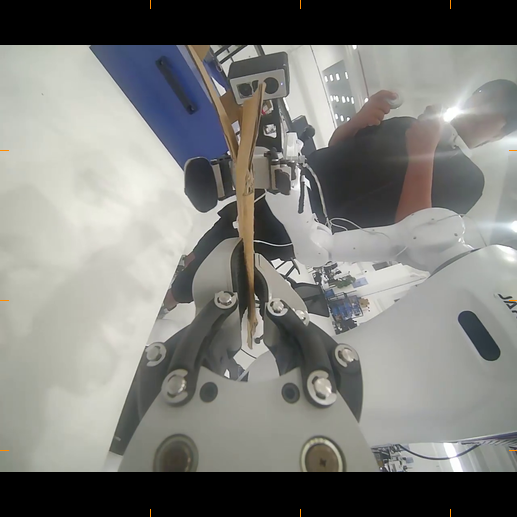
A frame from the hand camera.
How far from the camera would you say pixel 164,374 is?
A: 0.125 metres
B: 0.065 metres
B

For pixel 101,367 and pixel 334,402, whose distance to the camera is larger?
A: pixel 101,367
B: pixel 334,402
A

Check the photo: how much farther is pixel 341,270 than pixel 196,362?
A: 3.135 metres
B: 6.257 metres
B

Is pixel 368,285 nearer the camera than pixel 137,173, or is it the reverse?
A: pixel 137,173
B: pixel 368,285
A

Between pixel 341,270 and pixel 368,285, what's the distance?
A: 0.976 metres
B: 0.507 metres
A

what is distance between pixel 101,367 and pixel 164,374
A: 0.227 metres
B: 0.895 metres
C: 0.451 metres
A

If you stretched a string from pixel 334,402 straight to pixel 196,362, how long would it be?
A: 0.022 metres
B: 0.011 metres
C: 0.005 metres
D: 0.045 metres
D

